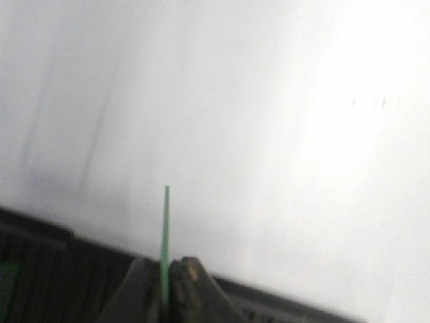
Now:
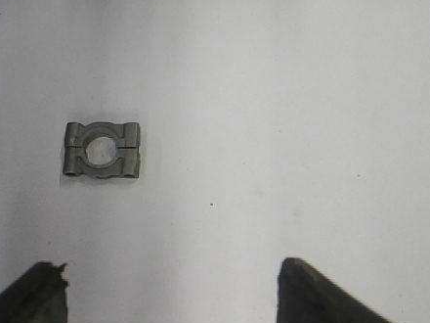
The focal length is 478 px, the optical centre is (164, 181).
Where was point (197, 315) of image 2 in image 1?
[308, 64]
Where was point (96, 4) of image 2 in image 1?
out of view
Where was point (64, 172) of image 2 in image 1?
out of view
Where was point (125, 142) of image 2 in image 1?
out of view
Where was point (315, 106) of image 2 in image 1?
out of view
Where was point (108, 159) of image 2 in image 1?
out of view
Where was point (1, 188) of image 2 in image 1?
out of view
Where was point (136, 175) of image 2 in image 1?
out of view
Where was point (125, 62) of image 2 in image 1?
out of view
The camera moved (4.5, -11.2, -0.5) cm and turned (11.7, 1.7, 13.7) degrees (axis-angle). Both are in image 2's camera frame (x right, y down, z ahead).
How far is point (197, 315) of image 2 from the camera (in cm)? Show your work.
Match in image 1: (308, 64)
Lens distortion: small
Without the rotation = (308, 64) rotated by (-11.7, -1.7, -13.7) degrees = (269, 136)
Shift in y = 136 - 315 = -179 px
Pixels from centre = 136 - 181 = -45 px
Depth = (focal length · move down - pixels from centre · move ahead) / shift = (478 · (-11.2) - (-45) · (-0.5)) / (-179) = (-5353.6 - 22.5) / (-179) = -5376.1 / (-179) = 30.0 cm
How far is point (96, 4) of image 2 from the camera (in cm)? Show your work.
Match in image 1: out of view, so can't triangulate
Estimated depth ≈ 37.8 cm
